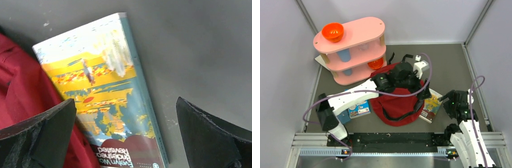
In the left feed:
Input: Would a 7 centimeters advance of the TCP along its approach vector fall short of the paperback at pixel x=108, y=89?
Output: no
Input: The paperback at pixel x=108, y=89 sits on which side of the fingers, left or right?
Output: left
